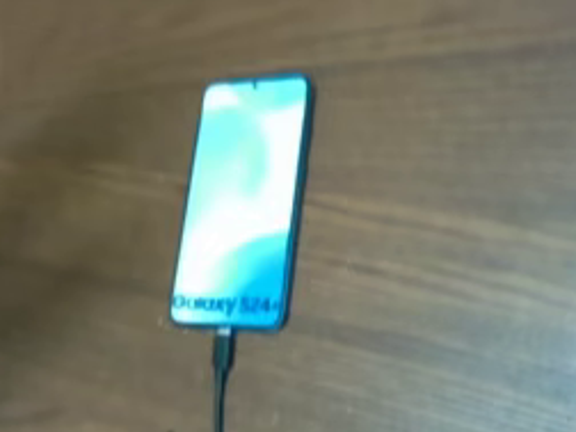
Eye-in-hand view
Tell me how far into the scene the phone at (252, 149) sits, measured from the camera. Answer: roughly 45.3 cm
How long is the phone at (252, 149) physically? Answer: roughly 15.7 cm
